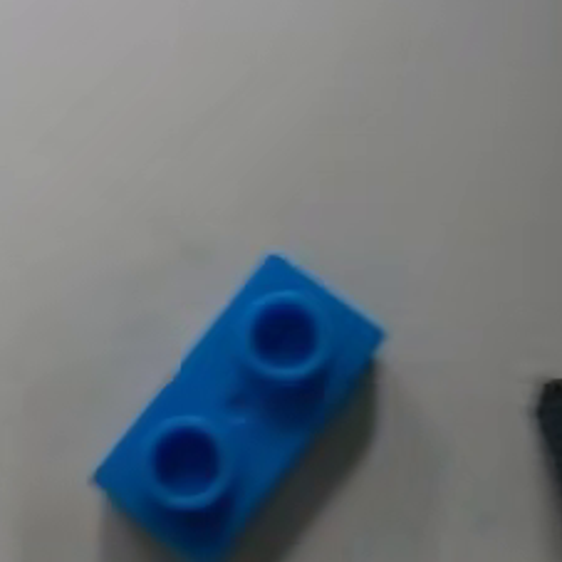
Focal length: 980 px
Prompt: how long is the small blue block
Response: ~3.2 centimeters

